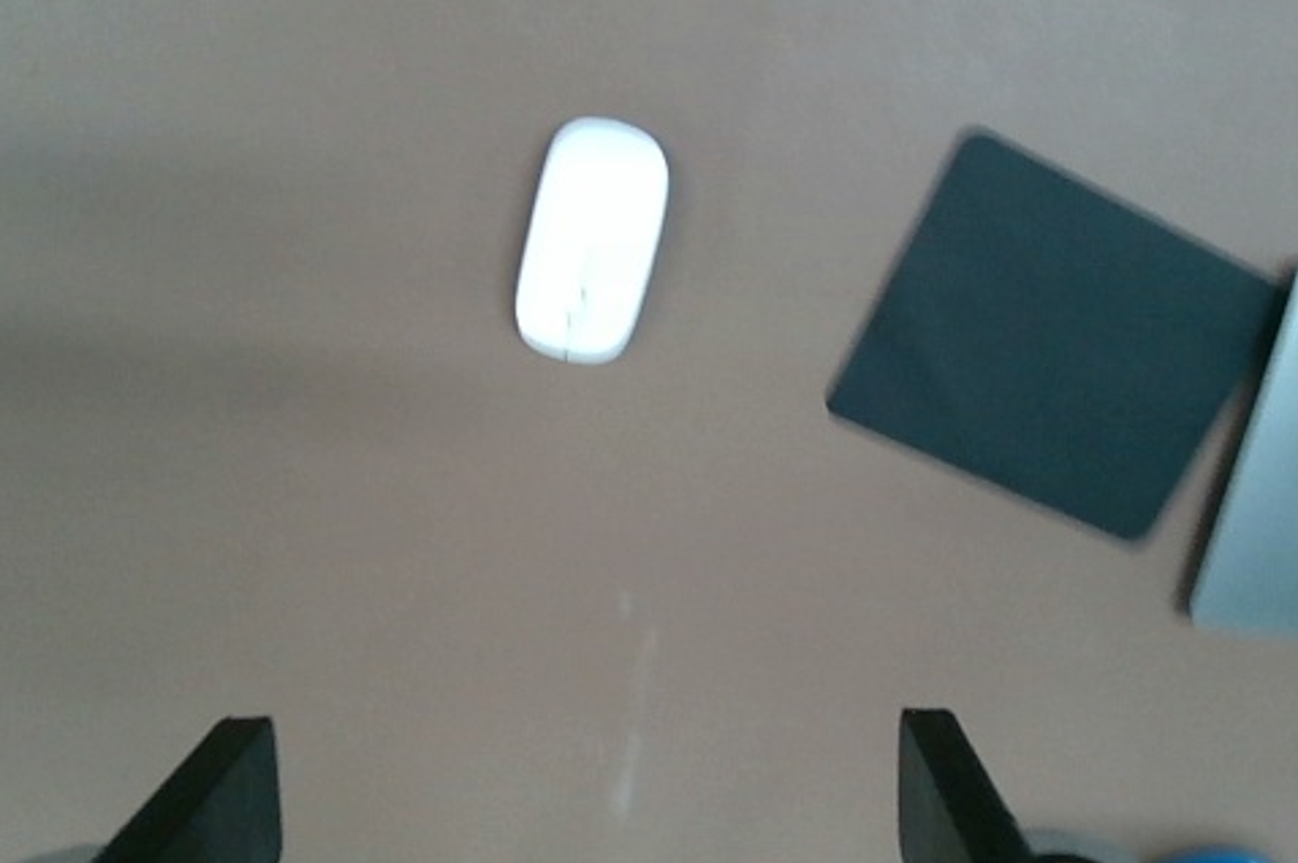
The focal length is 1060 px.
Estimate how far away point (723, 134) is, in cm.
50.7
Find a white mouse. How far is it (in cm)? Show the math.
Position in the image: (593, 234)
Edge pixels: (562, 359), (621, 123)
Size in pixels = √((621 − 562)² + (359 − 123)²) = 243 px
Actual size ≈ 11.7 cm
Depth = focal length × actual size / size in pixels = 1060 × 11.7 / 243 = 51.0 cm
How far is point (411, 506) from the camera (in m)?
0.539
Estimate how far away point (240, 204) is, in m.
0.493
